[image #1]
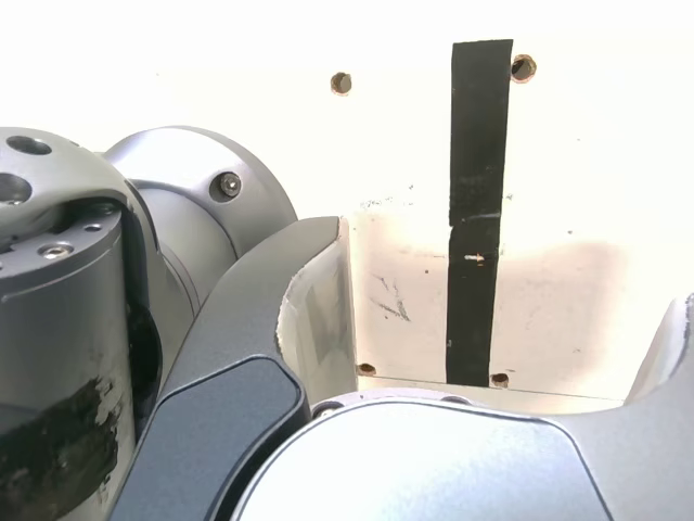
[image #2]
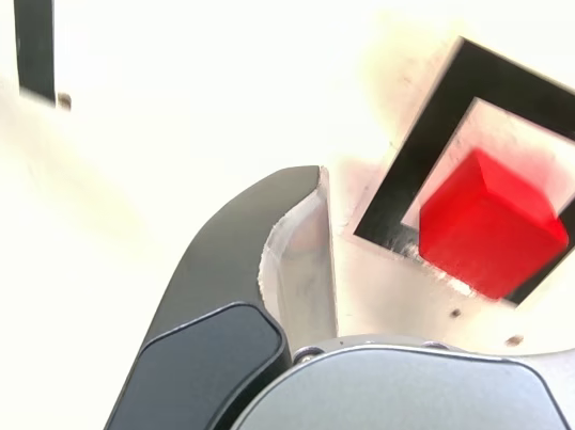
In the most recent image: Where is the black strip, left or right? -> left
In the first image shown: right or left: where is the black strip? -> right
